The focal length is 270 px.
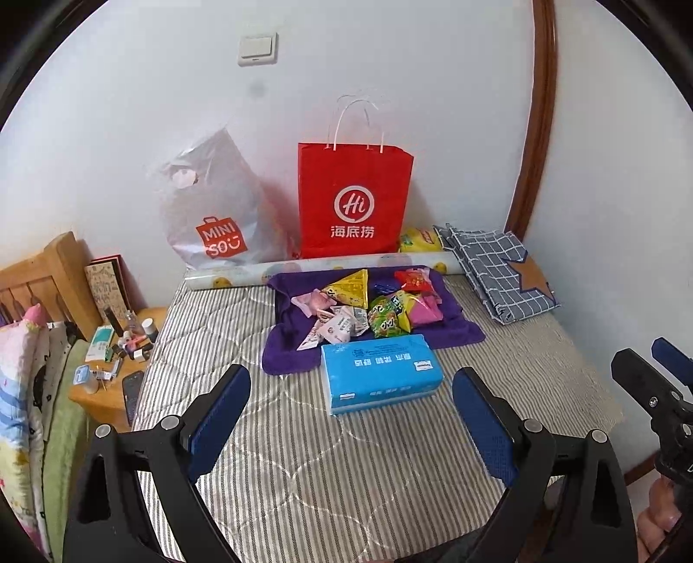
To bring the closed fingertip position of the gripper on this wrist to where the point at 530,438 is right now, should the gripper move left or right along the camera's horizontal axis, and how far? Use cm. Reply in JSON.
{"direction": "right", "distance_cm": 5.6}

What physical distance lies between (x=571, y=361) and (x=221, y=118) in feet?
3.118

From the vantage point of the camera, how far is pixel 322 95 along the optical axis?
0.478 m

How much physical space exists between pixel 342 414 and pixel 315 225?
0.383 m

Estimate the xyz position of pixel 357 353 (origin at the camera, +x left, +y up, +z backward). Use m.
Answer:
(-0.007, -0.078, -0.352)

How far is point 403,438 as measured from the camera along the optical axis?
0.315 m

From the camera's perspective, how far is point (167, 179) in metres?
0.359

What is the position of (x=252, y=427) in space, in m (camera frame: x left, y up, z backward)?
(0.132, -0.177, -0.308)

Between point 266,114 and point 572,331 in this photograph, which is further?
point 572,331

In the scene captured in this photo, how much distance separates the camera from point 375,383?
320 mm

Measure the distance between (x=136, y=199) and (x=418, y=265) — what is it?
0.753 metres

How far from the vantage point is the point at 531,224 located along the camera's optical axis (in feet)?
2.343

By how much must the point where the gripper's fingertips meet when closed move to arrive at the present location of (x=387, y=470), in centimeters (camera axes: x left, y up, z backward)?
(-4.5, -18.4, -14.8)

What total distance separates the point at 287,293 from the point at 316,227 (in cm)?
16.4

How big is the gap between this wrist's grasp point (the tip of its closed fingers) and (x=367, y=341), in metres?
0.246

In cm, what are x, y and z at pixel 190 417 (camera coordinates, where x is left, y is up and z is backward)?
(5.2, -4.0, -6.8)

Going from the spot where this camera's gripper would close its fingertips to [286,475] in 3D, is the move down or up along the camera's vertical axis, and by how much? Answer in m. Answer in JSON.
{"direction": "down", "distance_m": 0.184}

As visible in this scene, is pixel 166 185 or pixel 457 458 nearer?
pixel 457 458

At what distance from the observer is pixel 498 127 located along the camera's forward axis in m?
0.575

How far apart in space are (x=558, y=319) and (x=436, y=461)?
0.625 m

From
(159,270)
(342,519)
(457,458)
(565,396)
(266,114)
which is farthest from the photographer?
(159,270)

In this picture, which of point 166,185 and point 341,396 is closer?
point 341,396

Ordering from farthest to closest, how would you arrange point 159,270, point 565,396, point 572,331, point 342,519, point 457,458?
point 159,270 → point 572,331 → point 565,396 → point 457,458 → point 342,519

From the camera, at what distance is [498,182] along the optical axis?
689mm

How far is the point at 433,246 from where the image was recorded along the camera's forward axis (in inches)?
26.44

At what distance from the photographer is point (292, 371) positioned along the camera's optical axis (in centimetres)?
38.4

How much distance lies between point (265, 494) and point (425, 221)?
0.742 m
